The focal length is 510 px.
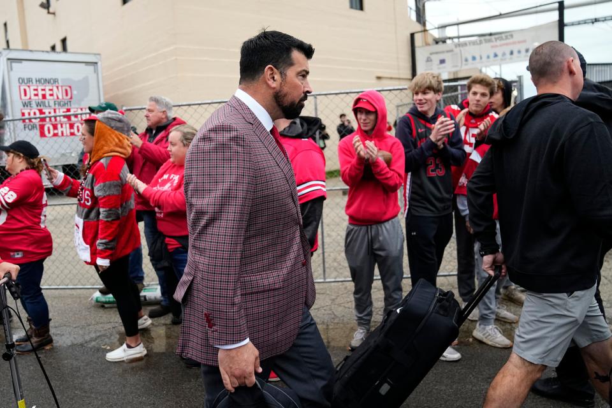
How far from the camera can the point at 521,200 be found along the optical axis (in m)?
2.60

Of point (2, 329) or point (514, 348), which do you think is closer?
point (514, 348)

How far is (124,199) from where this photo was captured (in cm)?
399

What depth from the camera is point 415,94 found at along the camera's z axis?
13.3 feet

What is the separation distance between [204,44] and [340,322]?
11.6m

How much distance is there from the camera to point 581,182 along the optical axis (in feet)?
7.64

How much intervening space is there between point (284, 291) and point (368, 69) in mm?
17916

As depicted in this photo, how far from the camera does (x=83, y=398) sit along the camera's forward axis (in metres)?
3.60

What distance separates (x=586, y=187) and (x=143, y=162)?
12.7 feet

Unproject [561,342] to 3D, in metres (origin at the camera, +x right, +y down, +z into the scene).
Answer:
(1.26, 0.68, 2.51)

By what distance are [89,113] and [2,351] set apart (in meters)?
2.38

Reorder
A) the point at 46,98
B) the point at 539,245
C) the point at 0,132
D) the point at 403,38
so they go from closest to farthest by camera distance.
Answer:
the point at 539,245 < the point at 0,132 < the point at 46,98 < the point at 403,38

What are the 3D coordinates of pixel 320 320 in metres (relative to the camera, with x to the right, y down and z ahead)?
(0.14, 1.10, 4.82)

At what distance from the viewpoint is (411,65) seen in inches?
798

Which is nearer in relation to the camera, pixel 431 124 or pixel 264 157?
pixel 264 157

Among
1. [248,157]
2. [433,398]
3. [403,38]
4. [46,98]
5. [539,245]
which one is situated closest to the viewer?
[248,157]

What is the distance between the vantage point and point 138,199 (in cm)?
464

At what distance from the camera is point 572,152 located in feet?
7.70

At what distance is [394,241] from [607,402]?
5.68ft

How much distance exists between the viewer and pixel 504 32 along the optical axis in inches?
616

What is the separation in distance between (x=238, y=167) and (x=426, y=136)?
253cm

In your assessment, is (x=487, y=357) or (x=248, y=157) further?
(x=487, y=357)

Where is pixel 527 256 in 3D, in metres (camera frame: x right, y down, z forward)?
(1.12, 0.27, 2.56)
